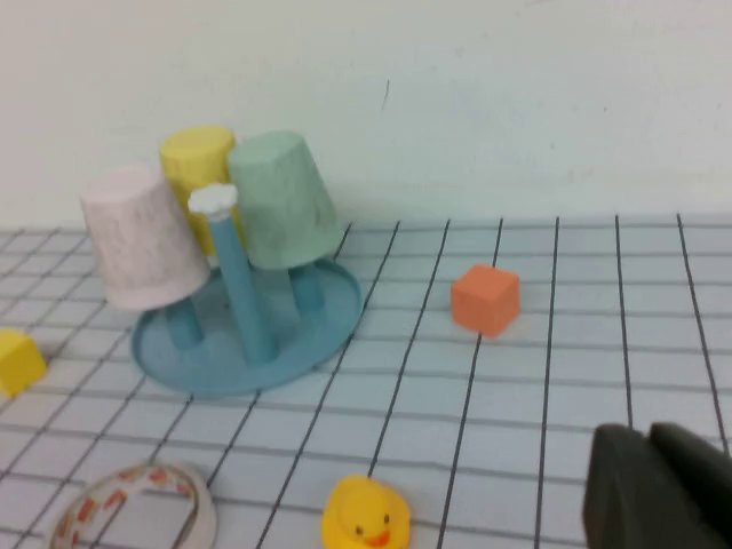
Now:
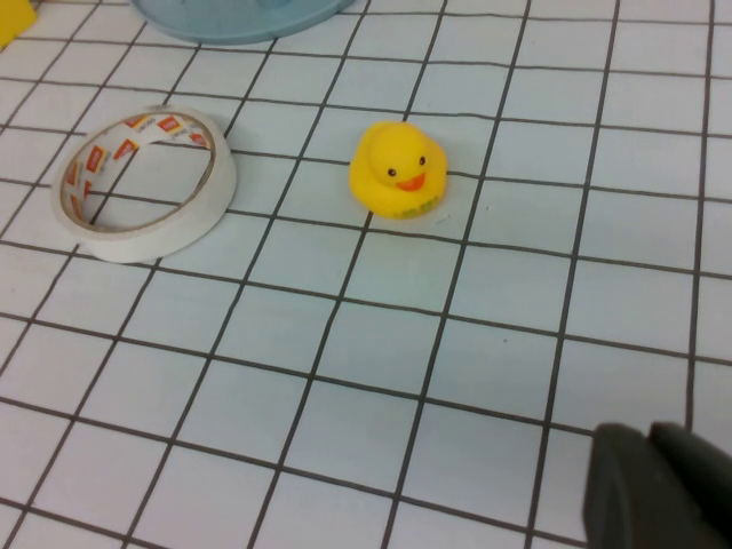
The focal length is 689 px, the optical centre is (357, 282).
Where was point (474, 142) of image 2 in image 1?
[434, 491]
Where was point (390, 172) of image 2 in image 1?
[358, 530]
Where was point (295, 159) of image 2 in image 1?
[272, 508]
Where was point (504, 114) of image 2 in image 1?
[459, 465]
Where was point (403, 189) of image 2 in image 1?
[370, 544]
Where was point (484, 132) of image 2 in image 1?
[442, 481]
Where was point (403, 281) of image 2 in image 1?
out of view
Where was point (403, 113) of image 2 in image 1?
[369, 464]
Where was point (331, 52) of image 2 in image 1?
[307, 403]
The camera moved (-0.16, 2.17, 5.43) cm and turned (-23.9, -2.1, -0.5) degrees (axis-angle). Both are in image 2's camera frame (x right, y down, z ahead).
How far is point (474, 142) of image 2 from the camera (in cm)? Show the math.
Match in image 1: (434, 491)
Lens distortion: small
Corrected for the turn = (434, 491) rotated by (23.9, 2.1, 0.5) degrees = (456, 198)
Disparity in y = 198 - 142 = 56 px
Pixels from centre = 198 - 282 = -84 px
Depth = (focal length × move down - pixels from centre × move ahead) / disparity = (689 × 2.17 - (-84) × 5.43) / 56 = (1495.13 - (-456.12)) / 56 = 1951.25 / 56 = 34.8 cm
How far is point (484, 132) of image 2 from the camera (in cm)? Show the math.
Match in image 1: (442, 481)
Lens distortion: small
Corrected for the turn = (442, 481) rotated by (23.9, 2.1, 0.5) degrees = (465, 189)
Disparity in y = 189 - 132 = 57 px
Pixels from centre = 189 - 282 = -93 px
Depth = (focal length × move down - pixels from centre × move ahead) / disparity = (689 × 2.17 - (-93) × 5.43) / 57 = (1495.13 - (-504.99)) / 57 = 2000.12 / 57 = 35.1 cm
